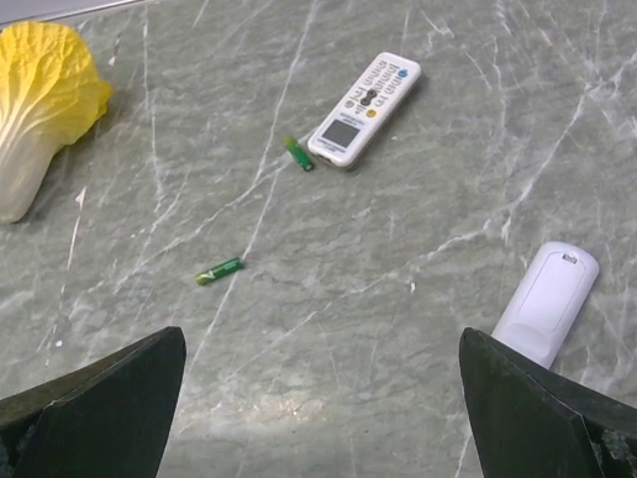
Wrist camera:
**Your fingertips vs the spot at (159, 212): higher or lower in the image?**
Lower

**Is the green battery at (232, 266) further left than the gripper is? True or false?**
True

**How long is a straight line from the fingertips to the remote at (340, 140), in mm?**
Roughly 330 mm

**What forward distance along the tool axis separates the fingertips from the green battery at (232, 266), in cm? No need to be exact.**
Roughly 20 cm

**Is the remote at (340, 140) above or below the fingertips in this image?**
Above

